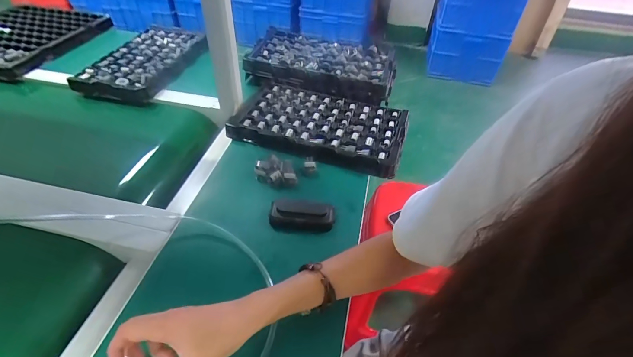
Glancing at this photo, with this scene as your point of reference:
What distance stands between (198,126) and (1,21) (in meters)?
0.839

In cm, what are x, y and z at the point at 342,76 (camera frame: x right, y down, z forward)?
(6.4, -25.4, 82.3)

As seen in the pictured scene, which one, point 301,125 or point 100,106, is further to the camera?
point 100,106

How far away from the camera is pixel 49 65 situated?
0.916 m

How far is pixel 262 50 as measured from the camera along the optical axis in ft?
2.860

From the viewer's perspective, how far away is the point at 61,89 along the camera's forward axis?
2.753 ft

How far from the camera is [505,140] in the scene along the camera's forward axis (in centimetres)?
26.2

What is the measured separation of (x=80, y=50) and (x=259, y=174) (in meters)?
0.760

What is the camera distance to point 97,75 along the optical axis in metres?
0.831

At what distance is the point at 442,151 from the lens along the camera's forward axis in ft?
6.531

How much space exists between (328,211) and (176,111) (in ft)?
1.566

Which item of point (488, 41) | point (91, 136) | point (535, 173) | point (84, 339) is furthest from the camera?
point (488, 41)

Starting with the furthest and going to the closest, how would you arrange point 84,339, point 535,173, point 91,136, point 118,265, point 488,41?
1. point 488,41
2. point 91,136
3. point 118,265
4. point 84,339
5. point 535,173

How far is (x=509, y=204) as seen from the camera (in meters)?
0.260

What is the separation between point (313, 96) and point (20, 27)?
96.5 centimetres

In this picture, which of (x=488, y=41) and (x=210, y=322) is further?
(x=488, y=41)

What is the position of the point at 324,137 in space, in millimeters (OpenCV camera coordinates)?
(18, -85, 689)

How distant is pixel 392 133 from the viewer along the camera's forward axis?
0.705 meters

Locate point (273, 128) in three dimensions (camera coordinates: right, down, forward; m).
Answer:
(-0.089, -0.106, 0.695)

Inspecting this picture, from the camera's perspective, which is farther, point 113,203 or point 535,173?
point 113,203

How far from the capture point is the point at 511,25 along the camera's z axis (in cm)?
222.6

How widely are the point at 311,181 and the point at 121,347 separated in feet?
1.258

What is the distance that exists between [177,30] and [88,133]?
44.0cm
